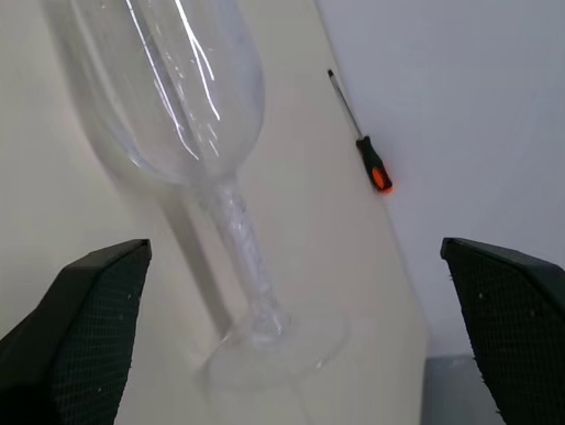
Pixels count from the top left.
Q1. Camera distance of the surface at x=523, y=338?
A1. 3.0 in

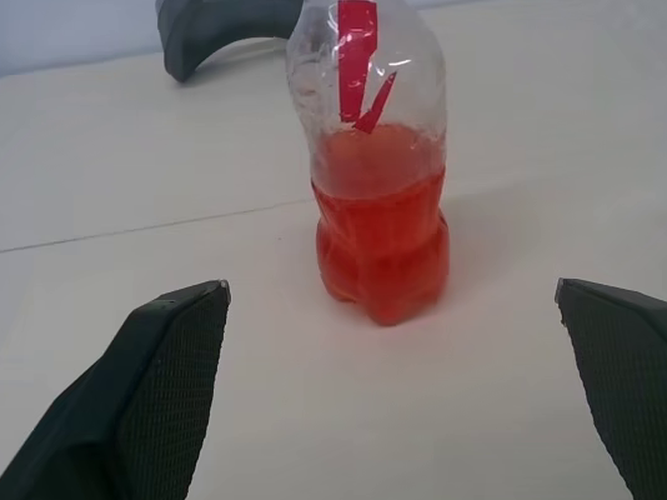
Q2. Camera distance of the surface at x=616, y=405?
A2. 3.1 in

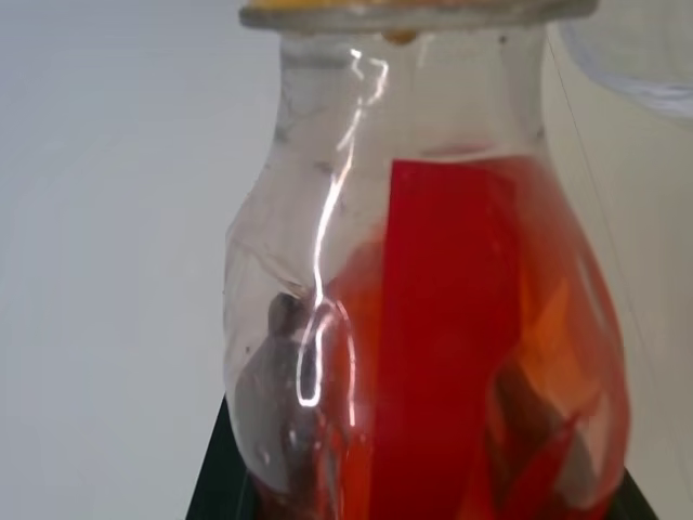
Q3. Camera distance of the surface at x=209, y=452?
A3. 2.6 in

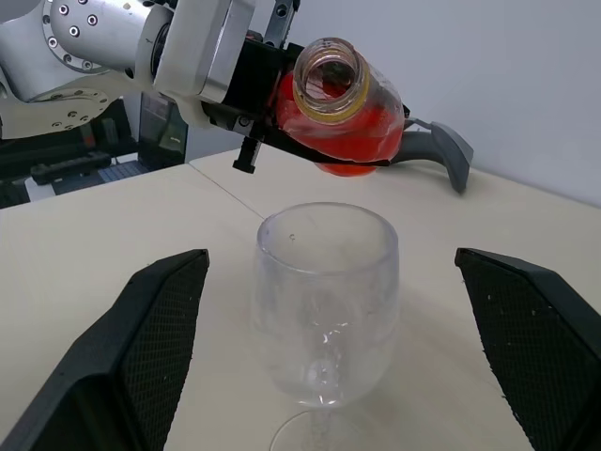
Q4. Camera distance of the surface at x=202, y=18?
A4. 5.9 in

